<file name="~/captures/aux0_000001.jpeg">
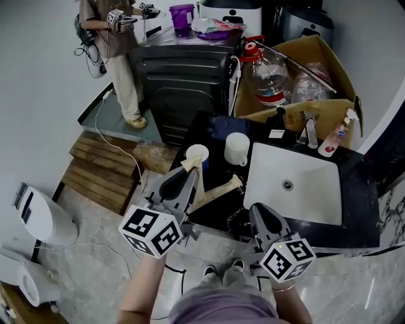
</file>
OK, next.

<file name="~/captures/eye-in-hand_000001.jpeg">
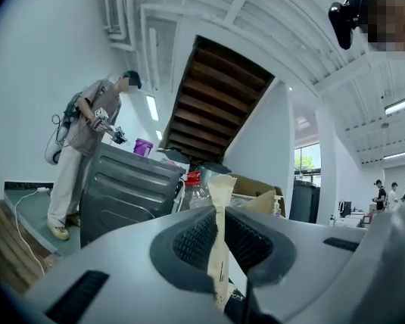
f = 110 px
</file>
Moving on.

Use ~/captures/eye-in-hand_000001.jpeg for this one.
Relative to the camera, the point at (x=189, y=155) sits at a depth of 2.55 m.
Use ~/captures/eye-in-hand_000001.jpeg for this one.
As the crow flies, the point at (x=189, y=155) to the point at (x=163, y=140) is 0.64 m.
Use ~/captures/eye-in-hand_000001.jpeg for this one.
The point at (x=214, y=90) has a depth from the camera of 1.62 m.
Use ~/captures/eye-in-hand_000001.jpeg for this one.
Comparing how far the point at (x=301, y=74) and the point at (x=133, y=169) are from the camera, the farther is the point at (x=301, y=74).
